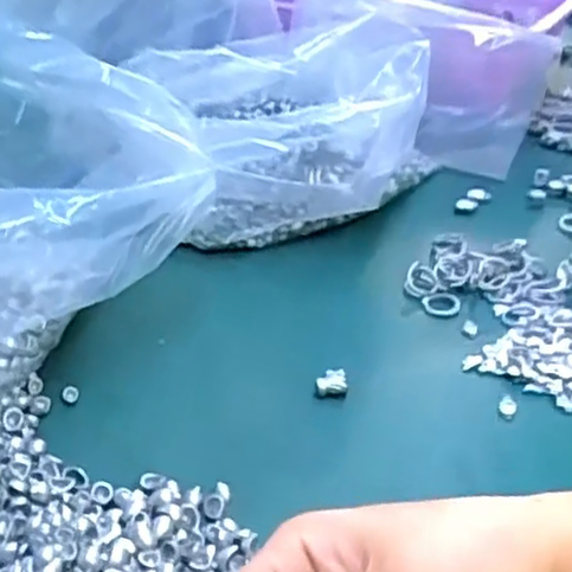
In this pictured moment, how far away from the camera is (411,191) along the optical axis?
634mm

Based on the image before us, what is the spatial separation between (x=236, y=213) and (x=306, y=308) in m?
0.086

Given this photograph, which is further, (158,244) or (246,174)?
(246,174)

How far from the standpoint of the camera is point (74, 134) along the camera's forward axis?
1.436ft

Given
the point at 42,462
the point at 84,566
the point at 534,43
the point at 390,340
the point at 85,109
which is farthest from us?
the point at 534,43

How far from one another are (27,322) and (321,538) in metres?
0.237

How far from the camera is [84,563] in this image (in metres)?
0.307

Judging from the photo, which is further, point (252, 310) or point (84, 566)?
point (252, 310)

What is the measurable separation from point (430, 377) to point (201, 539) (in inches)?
6.81

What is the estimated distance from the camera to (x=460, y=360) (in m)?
0.465

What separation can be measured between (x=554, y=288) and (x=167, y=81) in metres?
0.300

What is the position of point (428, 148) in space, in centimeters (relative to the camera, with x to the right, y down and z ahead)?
(10.8, -10.4, 66.5)

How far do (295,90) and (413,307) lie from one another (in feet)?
0.654

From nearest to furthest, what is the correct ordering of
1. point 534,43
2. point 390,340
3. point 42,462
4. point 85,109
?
point 42,462, point 85,109, point 390,340, point 534,43

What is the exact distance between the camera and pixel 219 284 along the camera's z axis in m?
0.523

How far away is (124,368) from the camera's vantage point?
0.453 meters

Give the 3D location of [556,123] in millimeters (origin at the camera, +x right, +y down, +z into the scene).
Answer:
(216, -128, 706)

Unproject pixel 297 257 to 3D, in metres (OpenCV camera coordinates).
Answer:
(0.007, -0.018, 0.559)

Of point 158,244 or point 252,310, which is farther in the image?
point 252,310

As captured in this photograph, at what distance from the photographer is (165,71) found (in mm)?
591

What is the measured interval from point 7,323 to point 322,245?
23.2cm

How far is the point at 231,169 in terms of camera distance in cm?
52.6

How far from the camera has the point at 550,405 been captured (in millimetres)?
432
